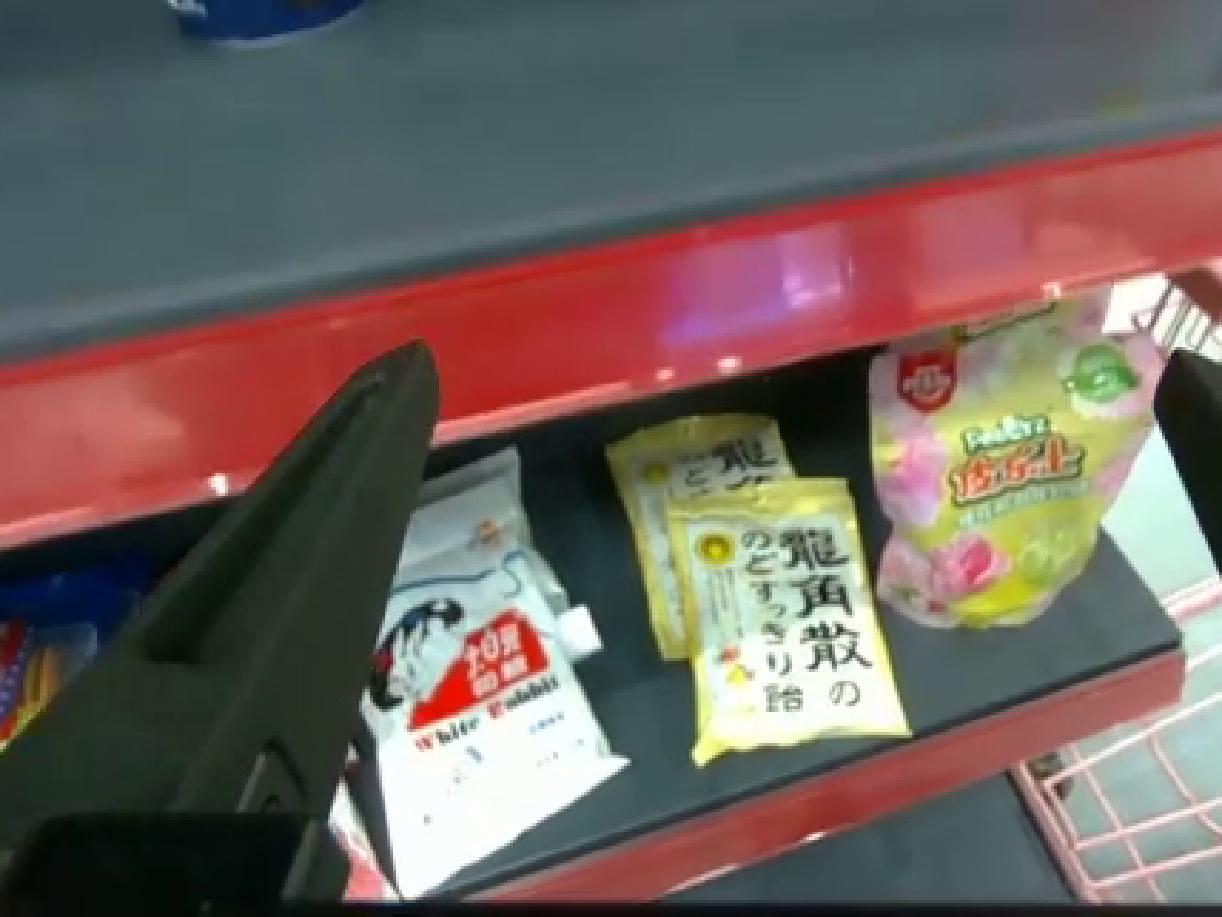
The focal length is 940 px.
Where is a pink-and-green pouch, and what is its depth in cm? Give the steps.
Location: (995, 459)
Opposite edges: (873, 468), (1137, 451)
Apparent span = sqrt((1137 - 873)**2 + (468 - 451)**2) = 265 px
Real span ~ 15.9 cm
Depth = focal length * real span / apparent span = 940 * 15.9 / 265 = 56.4 cm
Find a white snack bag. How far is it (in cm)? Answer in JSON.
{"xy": [482, 704], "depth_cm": 55.1}
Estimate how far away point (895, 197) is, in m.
0.252
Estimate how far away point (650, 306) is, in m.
0.241
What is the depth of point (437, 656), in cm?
56.2
